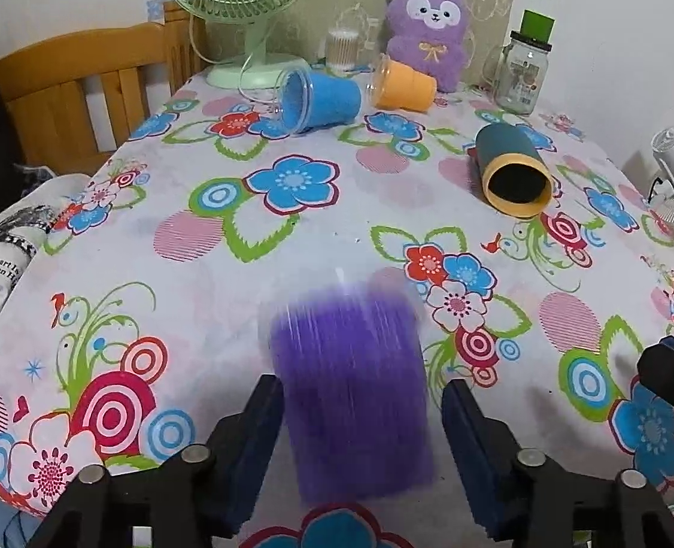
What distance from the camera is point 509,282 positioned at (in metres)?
0.250

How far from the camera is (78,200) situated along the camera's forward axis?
0.288 meters

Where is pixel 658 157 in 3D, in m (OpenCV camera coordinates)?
(0.706, -0.272, 0.552)

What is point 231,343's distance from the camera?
0.202m

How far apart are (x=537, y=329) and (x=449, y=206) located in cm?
13.6

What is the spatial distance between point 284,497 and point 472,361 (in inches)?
5.14

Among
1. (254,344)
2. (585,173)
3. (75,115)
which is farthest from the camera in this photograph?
(75,115)

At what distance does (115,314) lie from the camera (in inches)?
8.17

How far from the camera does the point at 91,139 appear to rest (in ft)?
2.244

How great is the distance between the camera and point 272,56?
559 mm

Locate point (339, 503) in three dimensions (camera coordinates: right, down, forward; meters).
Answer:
(0.000, 0.104, 0.144)

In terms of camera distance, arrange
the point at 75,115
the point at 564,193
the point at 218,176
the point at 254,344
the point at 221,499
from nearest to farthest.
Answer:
the point at 221,499, the point at 254,344, the point at 218,176, the point at 564,193, the point at 75,115

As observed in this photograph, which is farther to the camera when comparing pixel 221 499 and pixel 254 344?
pixel 254 344

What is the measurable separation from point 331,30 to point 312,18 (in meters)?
0.055

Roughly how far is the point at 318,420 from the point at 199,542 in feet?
0.398

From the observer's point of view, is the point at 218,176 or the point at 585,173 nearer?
the point at 218,176

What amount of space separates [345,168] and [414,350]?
20.4cm

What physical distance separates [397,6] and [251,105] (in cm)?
30.7

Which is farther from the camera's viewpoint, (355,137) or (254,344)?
(355,137)

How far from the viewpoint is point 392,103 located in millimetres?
444

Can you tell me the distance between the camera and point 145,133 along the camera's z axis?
38.5 cm

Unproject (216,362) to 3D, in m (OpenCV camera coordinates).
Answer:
(-0.067, 0.048, 0.193)

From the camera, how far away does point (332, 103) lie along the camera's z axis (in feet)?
1.199
